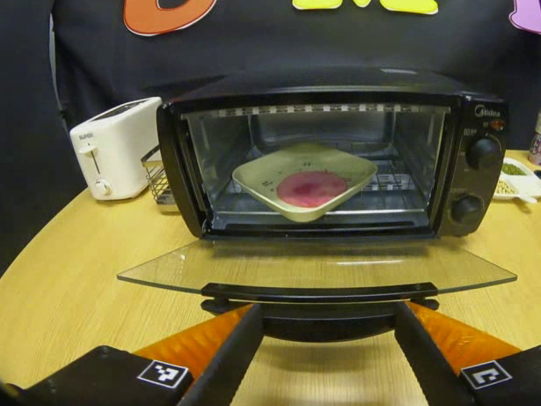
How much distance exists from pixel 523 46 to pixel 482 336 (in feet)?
2.474

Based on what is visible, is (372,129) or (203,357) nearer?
(203,357)

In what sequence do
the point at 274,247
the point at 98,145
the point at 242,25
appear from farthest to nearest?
the point at 242,25, the point at 98,145, the point at 274,247

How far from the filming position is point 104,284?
29.4 centimetres

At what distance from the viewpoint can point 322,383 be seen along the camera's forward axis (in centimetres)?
17.2

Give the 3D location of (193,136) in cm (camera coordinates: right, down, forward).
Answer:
(-7.9, -7.3, 26.8)

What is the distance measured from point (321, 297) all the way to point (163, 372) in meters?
0.098

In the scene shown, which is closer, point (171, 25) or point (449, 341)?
point (449, 341)

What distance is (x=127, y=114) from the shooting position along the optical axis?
0.408m

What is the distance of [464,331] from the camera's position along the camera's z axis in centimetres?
8.9

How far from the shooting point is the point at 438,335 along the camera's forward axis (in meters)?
0.093

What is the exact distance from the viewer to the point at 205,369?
8.6cm

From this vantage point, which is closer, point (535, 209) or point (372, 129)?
point (535, 209)

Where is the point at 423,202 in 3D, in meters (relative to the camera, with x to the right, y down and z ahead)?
(0.161, 0.000, 0.267)

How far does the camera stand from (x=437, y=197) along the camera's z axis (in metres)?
0.235

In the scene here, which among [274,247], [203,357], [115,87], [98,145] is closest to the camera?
[203,357]

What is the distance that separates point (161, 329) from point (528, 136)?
885mm

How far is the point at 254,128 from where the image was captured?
18.52 inches

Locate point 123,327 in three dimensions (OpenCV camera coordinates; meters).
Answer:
(-0.162, 0.144, 0.239)

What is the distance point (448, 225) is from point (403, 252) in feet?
0.195

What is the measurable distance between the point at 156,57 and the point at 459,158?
0.684 meters

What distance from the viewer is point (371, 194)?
311mm

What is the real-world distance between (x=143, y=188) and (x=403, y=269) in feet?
1.453
